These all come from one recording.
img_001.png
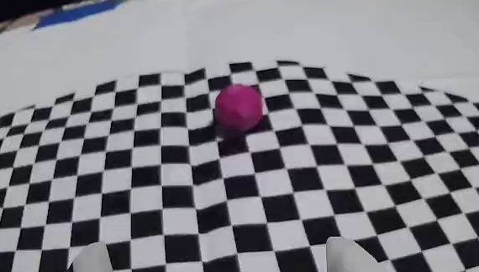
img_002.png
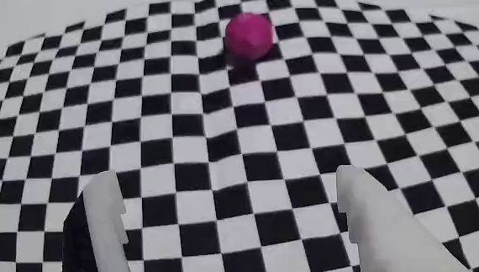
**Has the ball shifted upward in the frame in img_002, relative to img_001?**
yes

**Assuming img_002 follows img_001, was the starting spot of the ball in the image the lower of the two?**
yes

